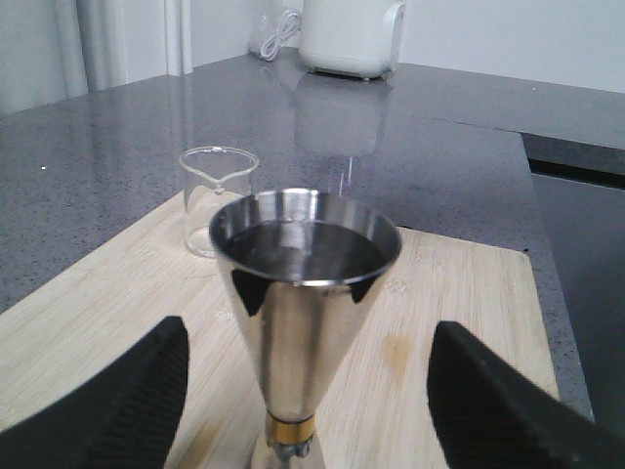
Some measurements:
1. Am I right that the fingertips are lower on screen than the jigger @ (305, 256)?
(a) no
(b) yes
b
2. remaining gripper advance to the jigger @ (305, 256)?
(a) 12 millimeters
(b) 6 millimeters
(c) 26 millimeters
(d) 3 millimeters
c
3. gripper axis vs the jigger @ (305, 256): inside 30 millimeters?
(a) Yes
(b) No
a
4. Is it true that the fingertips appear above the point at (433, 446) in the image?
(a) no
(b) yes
b
